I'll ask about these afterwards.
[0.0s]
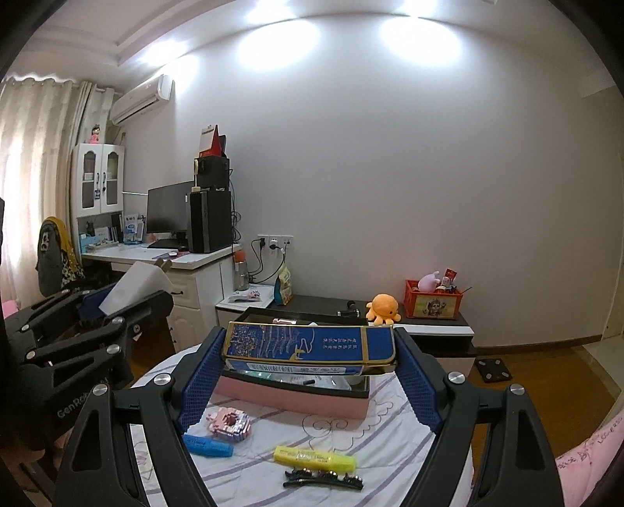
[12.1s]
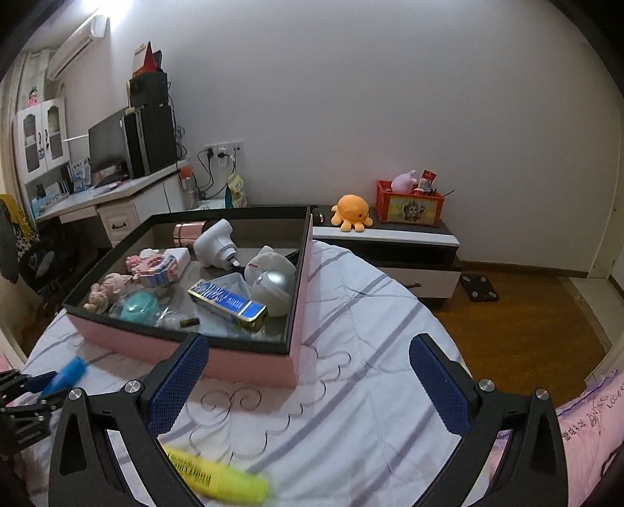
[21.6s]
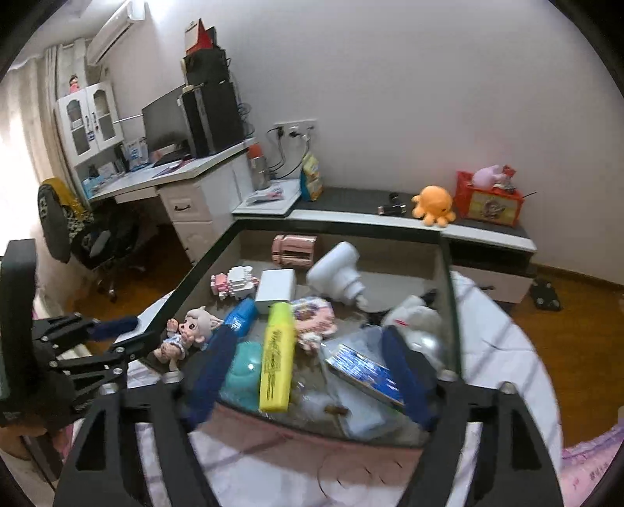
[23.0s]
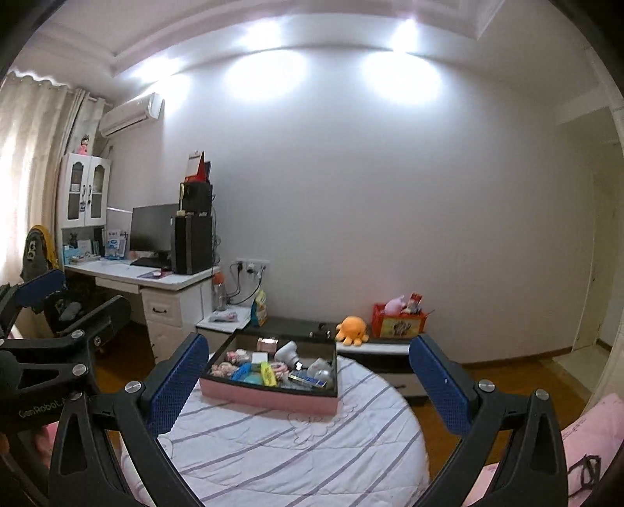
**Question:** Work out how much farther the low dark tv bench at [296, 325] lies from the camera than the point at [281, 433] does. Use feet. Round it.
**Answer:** 4

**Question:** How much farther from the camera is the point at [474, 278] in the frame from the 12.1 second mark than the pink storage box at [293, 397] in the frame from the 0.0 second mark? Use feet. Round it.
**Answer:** 3

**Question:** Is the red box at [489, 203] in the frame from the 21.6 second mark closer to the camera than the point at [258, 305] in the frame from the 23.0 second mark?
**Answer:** Yes.

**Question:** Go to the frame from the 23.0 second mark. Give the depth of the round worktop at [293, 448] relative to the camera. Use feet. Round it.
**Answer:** 1

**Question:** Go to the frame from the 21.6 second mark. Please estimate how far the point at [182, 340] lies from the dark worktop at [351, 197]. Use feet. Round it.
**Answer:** 4

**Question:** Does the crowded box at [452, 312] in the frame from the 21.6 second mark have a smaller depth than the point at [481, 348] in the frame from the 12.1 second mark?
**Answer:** Yes.

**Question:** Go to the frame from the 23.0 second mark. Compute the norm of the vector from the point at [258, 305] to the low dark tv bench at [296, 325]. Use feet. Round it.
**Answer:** 1

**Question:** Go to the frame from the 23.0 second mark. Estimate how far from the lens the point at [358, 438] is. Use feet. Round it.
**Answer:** 1

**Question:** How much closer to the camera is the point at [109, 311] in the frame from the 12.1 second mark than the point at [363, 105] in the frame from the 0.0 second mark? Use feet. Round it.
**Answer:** 3

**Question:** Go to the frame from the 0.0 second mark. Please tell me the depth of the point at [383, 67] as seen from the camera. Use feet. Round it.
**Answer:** 4

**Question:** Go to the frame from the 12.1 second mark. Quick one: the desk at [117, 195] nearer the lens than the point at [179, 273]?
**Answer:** No.

